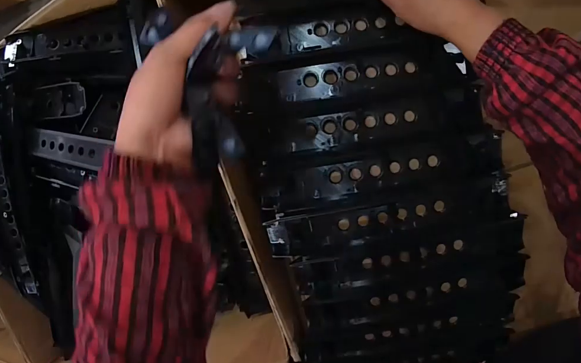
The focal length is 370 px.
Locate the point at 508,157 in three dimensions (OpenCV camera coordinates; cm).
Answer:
(25.3, -2.3, 36.7)

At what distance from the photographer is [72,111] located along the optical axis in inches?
18.14

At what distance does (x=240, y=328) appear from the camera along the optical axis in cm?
58.1

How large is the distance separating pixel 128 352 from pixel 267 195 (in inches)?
9.16

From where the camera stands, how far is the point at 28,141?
1.518ft

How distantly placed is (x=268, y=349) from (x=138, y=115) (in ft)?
1.313

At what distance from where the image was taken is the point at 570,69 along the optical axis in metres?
0.205

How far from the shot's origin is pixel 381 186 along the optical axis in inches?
15.50

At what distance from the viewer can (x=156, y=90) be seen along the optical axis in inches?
8.79

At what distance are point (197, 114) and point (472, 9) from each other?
23.7cm

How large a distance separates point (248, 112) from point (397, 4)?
19.5 cm

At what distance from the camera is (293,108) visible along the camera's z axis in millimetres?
388

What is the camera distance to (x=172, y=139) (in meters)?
0.233

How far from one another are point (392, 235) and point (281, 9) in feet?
0.922

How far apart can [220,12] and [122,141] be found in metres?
0.115

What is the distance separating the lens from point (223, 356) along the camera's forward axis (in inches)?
18.84

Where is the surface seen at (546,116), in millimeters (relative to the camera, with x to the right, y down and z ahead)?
(192, -44, 220)

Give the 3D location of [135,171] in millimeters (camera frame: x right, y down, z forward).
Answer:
(-96, -5, 213)
